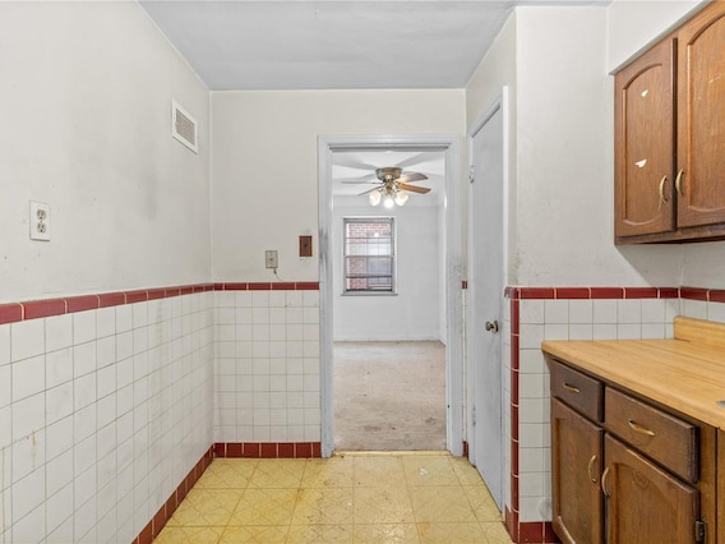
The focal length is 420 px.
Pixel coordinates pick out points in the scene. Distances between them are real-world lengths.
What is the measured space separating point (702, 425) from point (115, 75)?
82.2 inches

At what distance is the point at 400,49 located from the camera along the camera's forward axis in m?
2.08

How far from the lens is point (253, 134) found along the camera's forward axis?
2.54 metres

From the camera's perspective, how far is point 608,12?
5.77 feet

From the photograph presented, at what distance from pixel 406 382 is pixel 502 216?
272cm

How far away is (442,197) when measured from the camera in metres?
6.25

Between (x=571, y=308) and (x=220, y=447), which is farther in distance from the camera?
(x=220, y=447)

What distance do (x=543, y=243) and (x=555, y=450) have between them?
2.74 ft

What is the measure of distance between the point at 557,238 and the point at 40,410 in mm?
1898

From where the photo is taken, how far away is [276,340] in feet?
8.34

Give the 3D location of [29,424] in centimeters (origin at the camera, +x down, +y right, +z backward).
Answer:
(41, -89, -111)

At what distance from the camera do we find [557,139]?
1758mm

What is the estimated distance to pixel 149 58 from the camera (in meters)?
1.78

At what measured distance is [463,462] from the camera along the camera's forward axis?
8.14 ft

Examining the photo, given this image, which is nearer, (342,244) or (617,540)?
(617,540)

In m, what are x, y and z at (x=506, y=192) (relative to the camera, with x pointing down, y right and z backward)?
(-0.35, 0.63, -1.84)

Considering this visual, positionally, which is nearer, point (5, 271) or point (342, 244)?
point (5, 271)

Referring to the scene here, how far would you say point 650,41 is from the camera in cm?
153

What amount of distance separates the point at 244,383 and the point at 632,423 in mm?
2019

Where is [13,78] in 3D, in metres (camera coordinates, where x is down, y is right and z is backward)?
(-0.49, -0.89, -1.05)

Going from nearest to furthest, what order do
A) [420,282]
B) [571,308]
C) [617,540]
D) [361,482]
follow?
[617,540], [571,308], [361,482], [420,282]

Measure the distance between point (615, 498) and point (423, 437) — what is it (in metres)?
1.63

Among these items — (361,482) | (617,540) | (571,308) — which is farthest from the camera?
(361,482)
